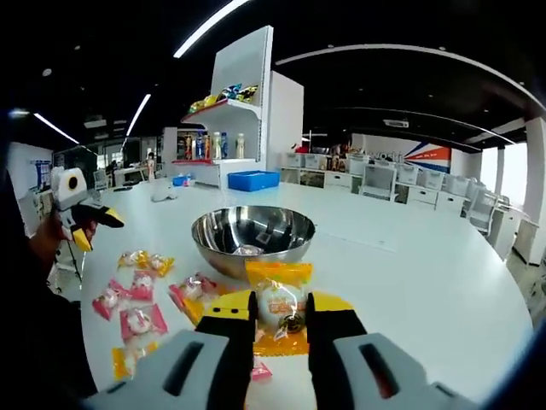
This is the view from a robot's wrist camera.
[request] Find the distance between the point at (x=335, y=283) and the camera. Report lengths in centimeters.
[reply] 27.5cm
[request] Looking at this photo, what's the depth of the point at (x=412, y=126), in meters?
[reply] 4.627m
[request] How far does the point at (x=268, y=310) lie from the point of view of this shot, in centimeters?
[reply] 9.1cm
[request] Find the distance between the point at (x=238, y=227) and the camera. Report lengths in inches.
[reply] 13.6in
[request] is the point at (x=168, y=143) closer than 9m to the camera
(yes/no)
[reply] yes
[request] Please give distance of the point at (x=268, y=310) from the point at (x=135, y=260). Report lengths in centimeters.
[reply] 34.2cm
